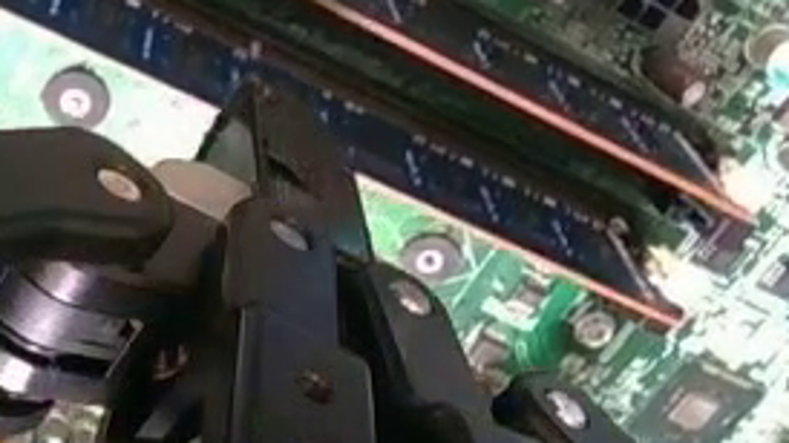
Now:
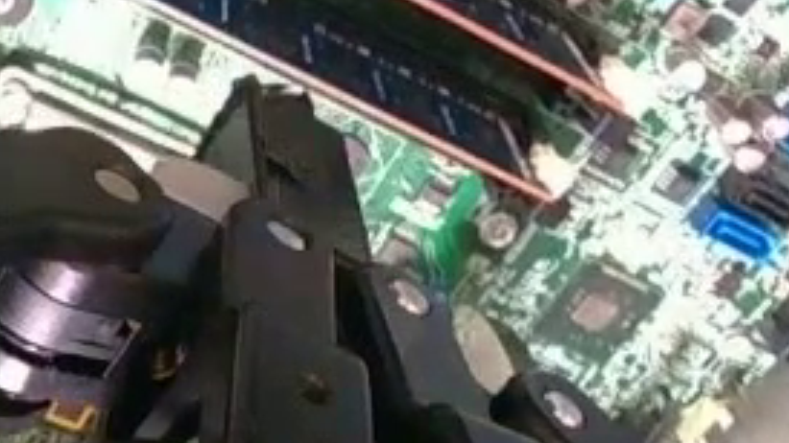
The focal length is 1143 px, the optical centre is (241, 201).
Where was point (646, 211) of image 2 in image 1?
[750, 307]
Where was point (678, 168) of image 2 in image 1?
[785, 264]
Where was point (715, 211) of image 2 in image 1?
out of view
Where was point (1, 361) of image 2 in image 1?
on the gripper
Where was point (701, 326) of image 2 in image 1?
out of view
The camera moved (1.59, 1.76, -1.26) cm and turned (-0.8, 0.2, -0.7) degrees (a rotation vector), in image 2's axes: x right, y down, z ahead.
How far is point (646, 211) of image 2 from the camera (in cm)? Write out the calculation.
Match in image 1: (750, 307)
Lens distortion: small
Without the rotation = (750, 307) rotated by (0.8, -0.2, 0.7) degrees = (743, 297)
Disparity in x = 743 − 646 = 97 px
Pixels from centre = 743 − 241 = 502 px
Depth = (focal length × move right − pixels from centre × move ahead) ÷ disparity = (1143 × 1.59 − 502 × (-1.26)) ÷ 97 = (1817.37 − (-632.52)) ÷ 97 = 2449.89 ÷ 97 = 25.3 cm
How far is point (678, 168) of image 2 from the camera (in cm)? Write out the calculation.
Match in image 1: (785, 264)
Lens distortion: small
Without the rotation = (785, 264) rotated by (0.8, -0.2, 0.7) degrees = (779, 255)
Disparity in x = 779 − 678 = 101 px
Pixels from centre = 779 − 241 = 538 px
Depth = (focal length × move right − pixels from centre × move ahead) ÷ disparity = (1143 × 1.59 − 538 × (-1.26)) ÷ 101 = (1817.37 − (-677.88)) ÷ 101 = 2495.25 ÷ 101 = 24.7 cm
